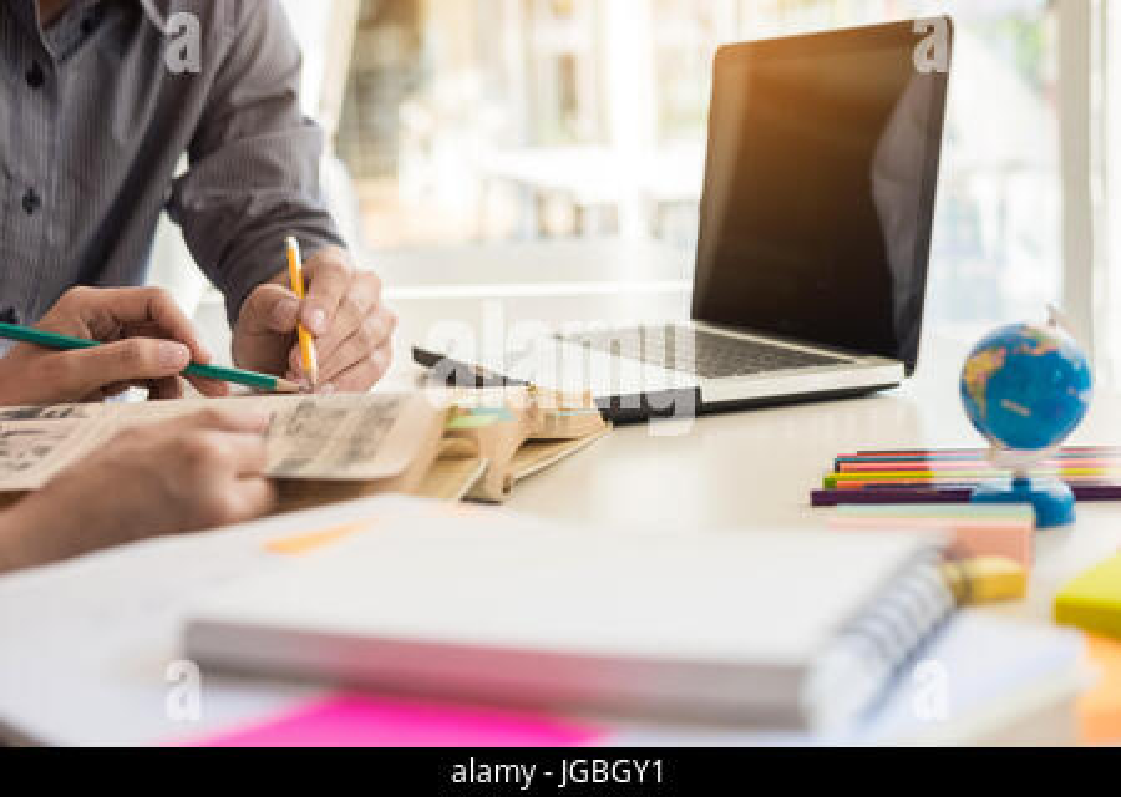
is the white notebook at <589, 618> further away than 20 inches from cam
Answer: Yes.
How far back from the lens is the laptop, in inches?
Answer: Approximately 46.1 inches.
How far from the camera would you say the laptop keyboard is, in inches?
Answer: Approximately 43.7 inches.
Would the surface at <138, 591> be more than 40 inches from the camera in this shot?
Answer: No.
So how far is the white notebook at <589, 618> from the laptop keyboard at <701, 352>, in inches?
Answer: Approximately 20.2 inches.
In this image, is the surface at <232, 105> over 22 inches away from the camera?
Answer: Yes.
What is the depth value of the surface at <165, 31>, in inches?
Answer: Approximately 52.2 inches.
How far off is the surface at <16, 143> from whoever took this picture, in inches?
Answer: Approximately 49.6 inches.
